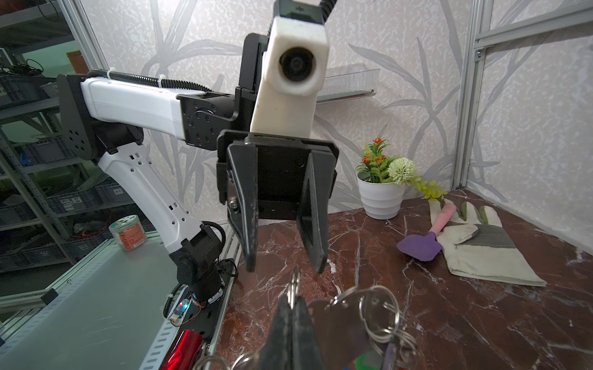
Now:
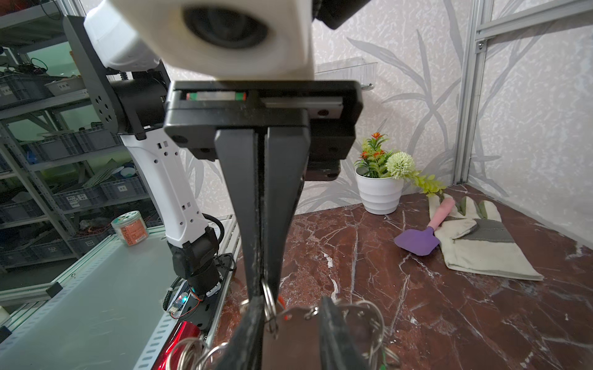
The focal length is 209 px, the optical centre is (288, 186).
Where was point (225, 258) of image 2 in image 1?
[226, 263]
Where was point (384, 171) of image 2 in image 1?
[386, 176]
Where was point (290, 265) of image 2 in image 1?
[292, 271]
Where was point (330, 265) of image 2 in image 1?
[333, 271]
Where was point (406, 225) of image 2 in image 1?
[408, 230]
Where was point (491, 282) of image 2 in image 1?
[495, 288]
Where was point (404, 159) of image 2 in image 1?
[406, 165]
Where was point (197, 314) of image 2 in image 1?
[199, 322]
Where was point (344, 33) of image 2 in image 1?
[346, 40]
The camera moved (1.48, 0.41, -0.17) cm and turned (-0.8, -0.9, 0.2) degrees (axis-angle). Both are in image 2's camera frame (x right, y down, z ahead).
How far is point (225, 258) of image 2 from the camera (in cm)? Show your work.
In image 1: (226, 263)
Lens distortion: small
Without the rotation = (226, 263) rotated by (0.8, 0.9, -0.2) degrees = (230, 260)
Disparity in x = 230 - 225 = 5 px, too small to triangulate
Estimated depth ≈ 54.4 cm
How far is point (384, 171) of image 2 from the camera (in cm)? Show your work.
In image 1: (386, 176)
Lens distortion: small
Without the rotation = (386, 176) rotated by (0.8, 0.9, -0.2) degrees = (390, 173)
Disparity in x = 390 - 384 = 6 px, too small to triangulate
Estimated depth ≈ 55.2 cm
